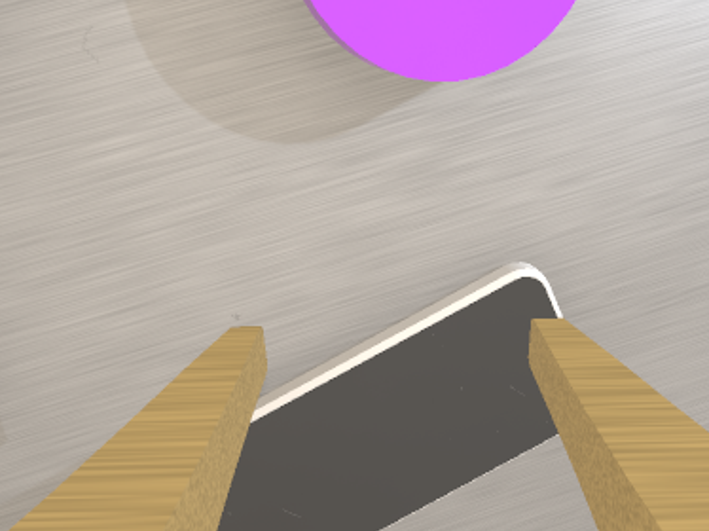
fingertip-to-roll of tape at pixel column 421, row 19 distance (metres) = 0.072
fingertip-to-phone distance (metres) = 0.065
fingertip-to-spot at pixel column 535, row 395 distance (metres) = 0.081
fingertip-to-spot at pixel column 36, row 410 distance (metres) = 0.114
